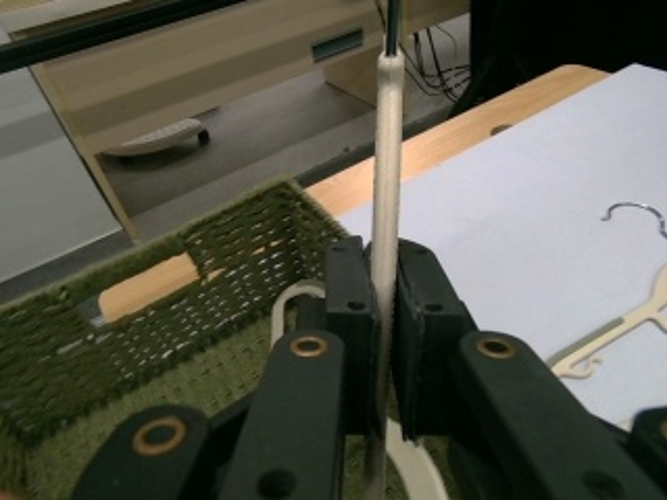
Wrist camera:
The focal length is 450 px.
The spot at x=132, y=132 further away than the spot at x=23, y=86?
Yes

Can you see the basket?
Yes

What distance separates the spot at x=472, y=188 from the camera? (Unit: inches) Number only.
19.8

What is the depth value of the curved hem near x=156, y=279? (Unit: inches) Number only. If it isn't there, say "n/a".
n/a

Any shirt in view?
No

